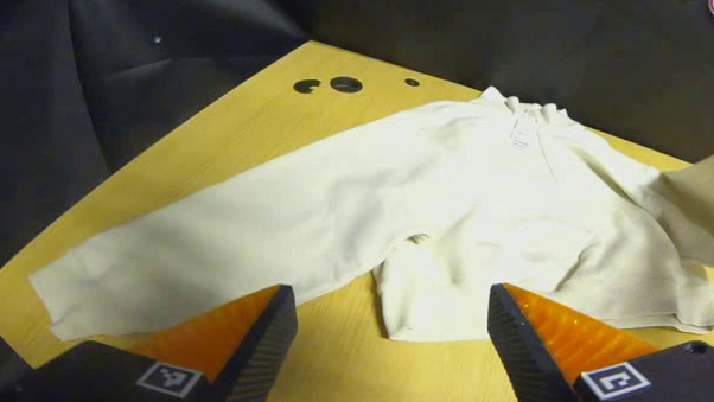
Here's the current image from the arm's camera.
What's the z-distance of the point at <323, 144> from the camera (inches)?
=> 19.0 in or so.
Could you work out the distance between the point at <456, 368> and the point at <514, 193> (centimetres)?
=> They're about 27.2 cm apart.
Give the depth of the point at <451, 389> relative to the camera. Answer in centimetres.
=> I'd estimate 27.6 cm.
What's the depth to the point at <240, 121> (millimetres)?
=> 499 mm.
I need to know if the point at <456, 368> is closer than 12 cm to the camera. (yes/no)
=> no
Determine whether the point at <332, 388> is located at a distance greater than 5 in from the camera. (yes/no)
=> yes
